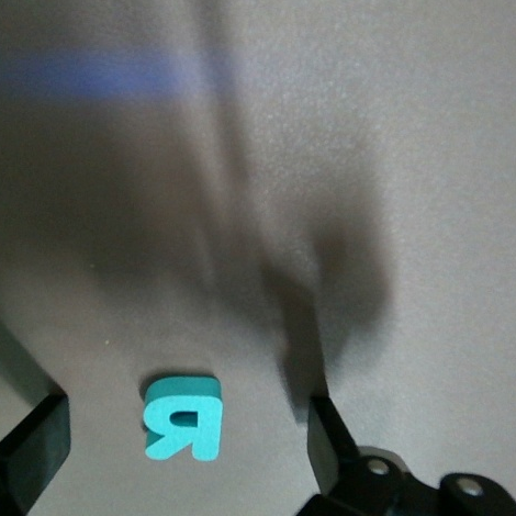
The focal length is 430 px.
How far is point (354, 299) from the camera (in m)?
0.120
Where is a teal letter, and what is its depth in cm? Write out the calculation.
Location: (182, 416)
Edge pixels: (144, 418), (221, 418)
Size in the image = 221 - 144 = 77 px
Real size ≈ 2.5 cm
Depth = focal length * real size / size in the image = 430 * 2.5 / 77 = 14.0 cm
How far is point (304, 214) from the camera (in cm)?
10.6
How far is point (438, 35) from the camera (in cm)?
8.4
